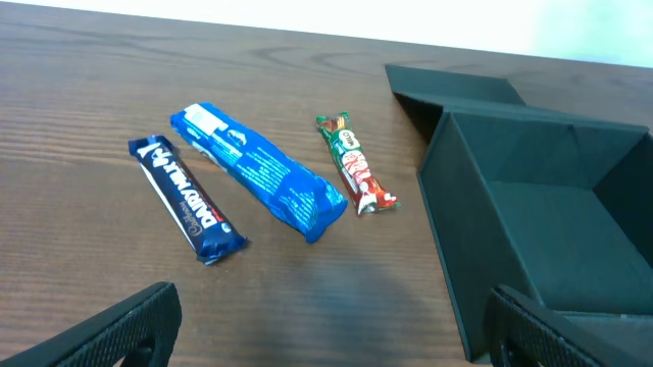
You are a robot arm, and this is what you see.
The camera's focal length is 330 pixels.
Tool tip moves 9 centimeters along its heading. Still short of the blue chocolate bar at (304,202) afterwards? Write 1 for yes and 0 for no. 1
left or right of the gripper, the blue chocolate bar at (304,202)? The blue chocolate bar at (304,202)? left.
